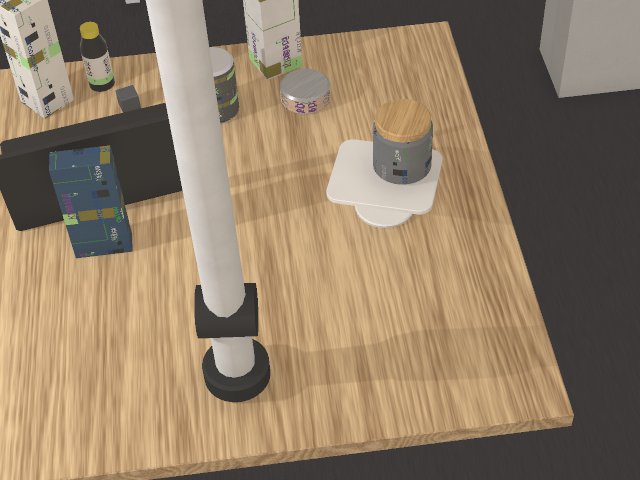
The block located at (128, 99) is at a depth of 6.3ft.
As far as I can tell, the jar located at (402, 141) is 5.3ft from the camera.
The distance between the lens and the bottle located at (96, 58) is 6.3ft.
